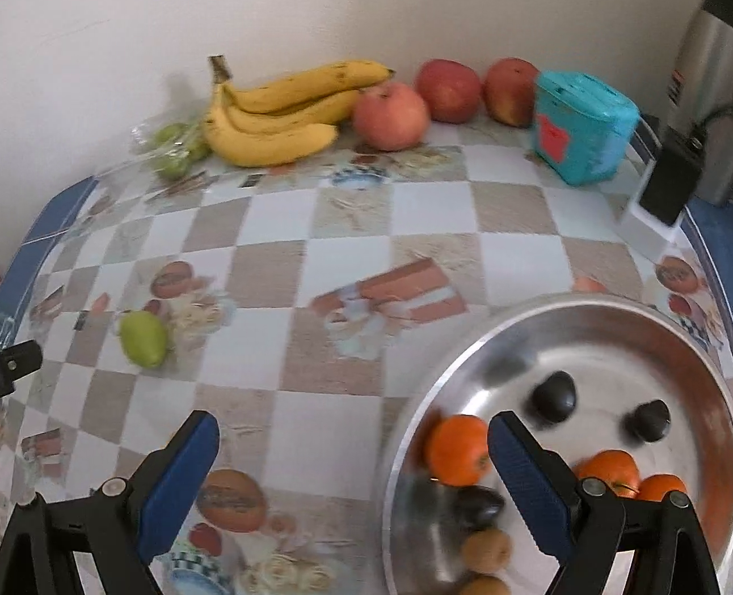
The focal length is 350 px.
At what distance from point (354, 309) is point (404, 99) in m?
0.20

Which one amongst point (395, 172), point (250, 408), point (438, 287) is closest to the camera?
point (250, 408)

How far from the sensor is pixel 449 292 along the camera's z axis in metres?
0.23

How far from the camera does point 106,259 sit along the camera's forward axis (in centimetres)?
32.1

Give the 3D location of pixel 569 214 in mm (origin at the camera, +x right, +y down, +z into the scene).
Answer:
(167, -70, 247)

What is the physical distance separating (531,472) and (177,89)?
1.874 feet

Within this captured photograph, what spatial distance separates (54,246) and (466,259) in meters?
0.60

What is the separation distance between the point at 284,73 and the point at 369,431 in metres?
0.43

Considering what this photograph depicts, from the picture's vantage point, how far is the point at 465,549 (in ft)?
0.43

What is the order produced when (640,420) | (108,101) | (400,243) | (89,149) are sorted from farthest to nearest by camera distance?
(89,149) > (108,101) > (400,243) > (640,420)

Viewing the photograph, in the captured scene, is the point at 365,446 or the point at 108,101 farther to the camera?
the point at 108,101

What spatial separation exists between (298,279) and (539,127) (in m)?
0.25

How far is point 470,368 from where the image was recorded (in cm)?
17.4

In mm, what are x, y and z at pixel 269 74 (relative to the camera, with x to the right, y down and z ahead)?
(-123, -296, 377)

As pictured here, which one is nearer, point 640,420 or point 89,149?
point 640,420

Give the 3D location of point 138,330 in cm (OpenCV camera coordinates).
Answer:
(-16.8, 2.2, 21.6)

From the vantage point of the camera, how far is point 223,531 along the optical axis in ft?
0.53

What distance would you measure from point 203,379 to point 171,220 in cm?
20.0

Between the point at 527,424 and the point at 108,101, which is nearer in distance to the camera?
the point at 527,424

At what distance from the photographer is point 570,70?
31.8cm

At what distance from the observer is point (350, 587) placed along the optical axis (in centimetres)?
13.8

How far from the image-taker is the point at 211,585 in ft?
0.46

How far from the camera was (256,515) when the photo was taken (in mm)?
167
